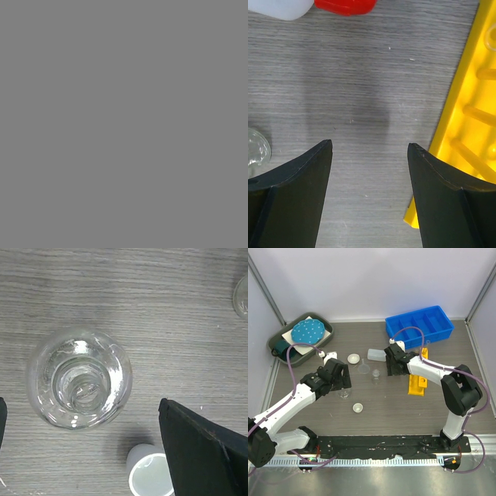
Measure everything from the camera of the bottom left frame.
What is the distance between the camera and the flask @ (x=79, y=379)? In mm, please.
195
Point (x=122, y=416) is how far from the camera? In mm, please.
277
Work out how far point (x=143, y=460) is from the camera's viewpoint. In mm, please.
249
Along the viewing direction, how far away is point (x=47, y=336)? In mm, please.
245
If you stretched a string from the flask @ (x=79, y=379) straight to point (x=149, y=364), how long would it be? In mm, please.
94
